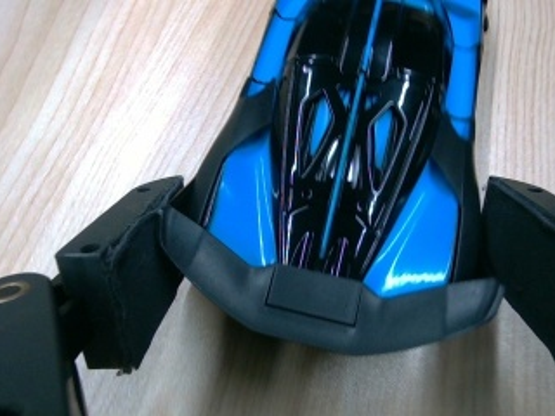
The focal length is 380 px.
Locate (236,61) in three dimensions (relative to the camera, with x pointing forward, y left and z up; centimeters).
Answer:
(14.2, 1.5, 5.5)

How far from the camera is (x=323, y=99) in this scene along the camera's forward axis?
8.7cm

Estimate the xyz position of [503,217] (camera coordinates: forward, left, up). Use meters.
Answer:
(0.077, -0.049, -0.002)

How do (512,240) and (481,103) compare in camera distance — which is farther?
(481,103)

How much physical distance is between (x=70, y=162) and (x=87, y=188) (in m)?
0.012

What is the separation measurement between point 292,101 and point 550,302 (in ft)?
0.219

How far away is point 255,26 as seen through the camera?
149 mm

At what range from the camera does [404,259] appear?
76 mm

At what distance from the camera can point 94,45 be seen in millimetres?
150

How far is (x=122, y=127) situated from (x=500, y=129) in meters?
0.128

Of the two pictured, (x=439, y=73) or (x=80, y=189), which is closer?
(x=439, y=73)

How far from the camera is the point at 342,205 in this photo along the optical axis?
80mm

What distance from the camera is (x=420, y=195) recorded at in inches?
3.15

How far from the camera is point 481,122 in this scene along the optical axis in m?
0.122

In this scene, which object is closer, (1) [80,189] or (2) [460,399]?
(2) [460,399]

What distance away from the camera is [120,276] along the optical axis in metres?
0.067

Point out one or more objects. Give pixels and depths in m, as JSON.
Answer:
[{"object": "toy car", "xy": [349, 156], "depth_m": 0.083}]

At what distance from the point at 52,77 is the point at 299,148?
0.111 meters
